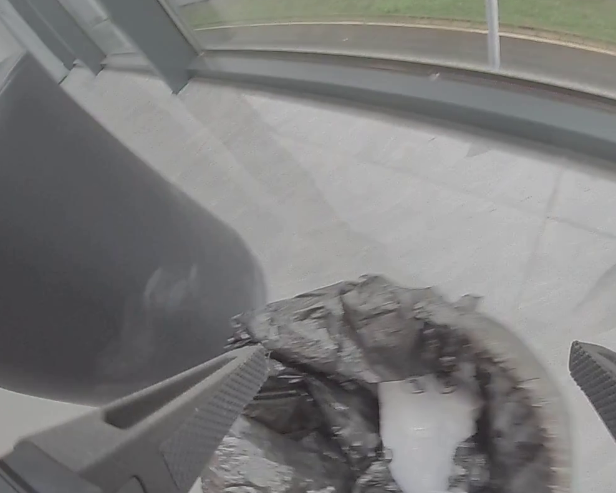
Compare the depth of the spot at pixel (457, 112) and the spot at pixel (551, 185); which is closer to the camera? Closer: the spot at pixel (551, 185)
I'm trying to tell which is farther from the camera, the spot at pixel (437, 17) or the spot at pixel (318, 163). Farther: the spot at pixel (318, 163)
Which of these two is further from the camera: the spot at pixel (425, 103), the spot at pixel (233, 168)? Looks like the spot at pixel (233, 168).
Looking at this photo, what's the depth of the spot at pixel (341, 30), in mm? Maybe 564 millimetres.
